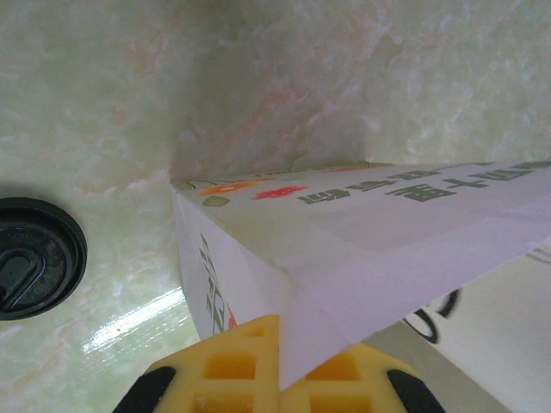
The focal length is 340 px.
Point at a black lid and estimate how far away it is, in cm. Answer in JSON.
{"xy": [43, 243], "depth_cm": 24.0}
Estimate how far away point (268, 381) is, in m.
0.060
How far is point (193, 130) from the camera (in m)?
0.295
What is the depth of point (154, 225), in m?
0.296
